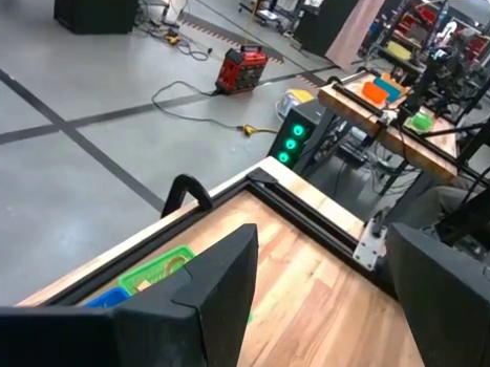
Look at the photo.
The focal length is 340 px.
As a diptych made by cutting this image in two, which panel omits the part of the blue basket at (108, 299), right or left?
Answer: right
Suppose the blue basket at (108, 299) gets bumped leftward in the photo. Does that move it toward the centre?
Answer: no
